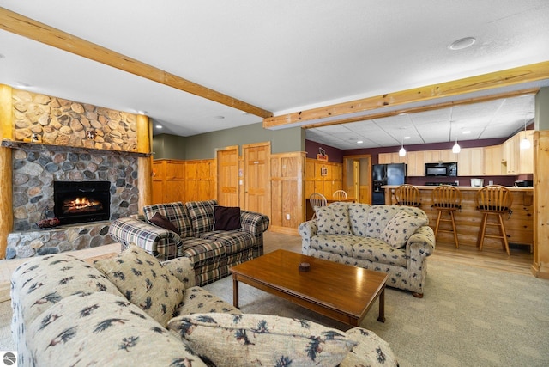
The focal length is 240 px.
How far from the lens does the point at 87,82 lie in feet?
11.3

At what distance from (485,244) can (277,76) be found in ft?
15.0

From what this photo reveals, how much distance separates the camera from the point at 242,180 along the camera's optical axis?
6.20 m

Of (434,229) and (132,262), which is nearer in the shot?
(132,262)

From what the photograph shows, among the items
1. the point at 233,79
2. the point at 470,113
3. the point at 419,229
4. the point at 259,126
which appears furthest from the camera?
the point at 259,126

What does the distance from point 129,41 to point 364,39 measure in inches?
97.2

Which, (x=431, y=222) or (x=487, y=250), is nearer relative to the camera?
(x=487, y=250)

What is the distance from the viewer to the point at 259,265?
229 cm

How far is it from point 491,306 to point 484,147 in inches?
245

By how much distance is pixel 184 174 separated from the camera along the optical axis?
24.8ft

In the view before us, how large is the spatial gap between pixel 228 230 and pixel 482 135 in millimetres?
7092

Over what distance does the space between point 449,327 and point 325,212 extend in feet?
6.00

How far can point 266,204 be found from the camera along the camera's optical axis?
227 inches

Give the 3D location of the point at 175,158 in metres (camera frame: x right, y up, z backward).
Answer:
(-3.04, 0.76, -7.33)

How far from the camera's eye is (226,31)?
2.37 metres

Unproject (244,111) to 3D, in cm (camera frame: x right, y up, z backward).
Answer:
(-59, 138, -460)

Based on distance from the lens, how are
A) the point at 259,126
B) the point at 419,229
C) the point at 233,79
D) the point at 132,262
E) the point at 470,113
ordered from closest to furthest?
1. the point at 132,262
2. the point at 419,229
3. the point at 233,79
4. the point at 470,113
5. the point at 259,126

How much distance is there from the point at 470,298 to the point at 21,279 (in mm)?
3438

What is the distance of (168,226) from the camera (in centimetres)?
278

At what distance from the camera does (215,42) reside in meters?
2.56

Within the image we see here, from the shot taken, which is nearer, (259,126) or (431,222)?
(431,222)

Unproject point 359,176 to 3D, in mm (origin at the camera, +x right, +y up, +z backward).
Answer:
(3757, 302, -10531)

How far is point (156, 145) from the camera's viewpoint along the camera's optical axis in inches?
284
